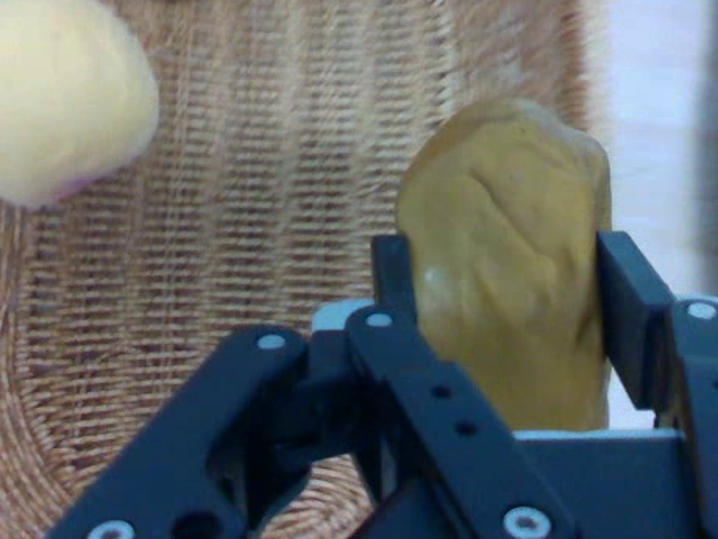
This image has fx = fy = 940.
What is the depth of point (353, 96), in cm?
37.8
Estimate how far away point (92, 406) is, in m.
0.358
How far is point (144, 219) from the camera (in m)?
0.372
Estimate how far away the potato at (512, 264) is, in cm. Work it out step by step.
True span ≈ 3.6 cm
Edges: (412, 264), (595, 264)
Span in pixels = 595 − 412 = 183 px
Distance = focal length × true span / span in pixels = 940 × 3.6 / 183 = 18.5 cm
